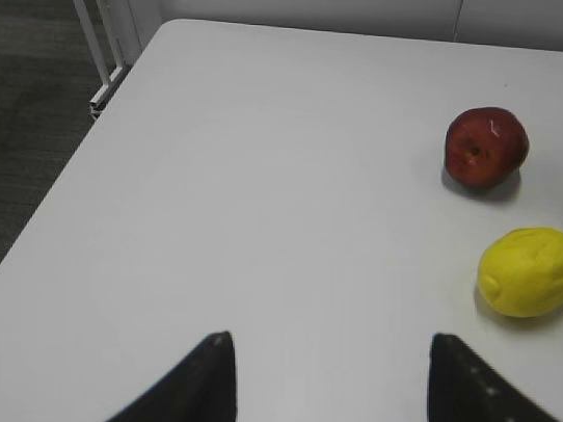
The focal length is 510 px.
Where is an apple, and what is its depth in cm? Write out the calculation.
Pixel: (486, 149)
Endpoints: (486, 107), (486, 188)
Apparent span = 188 - 107 = 81 px
Real span ~ 6.6 cm
Depth = focal length * real span / apparent span = 510 * 6.6 / 81 = 41.6 cm
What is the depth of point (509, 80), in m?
0.559
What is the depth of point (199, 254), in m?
0.409
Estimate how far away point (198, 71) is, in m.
0.569
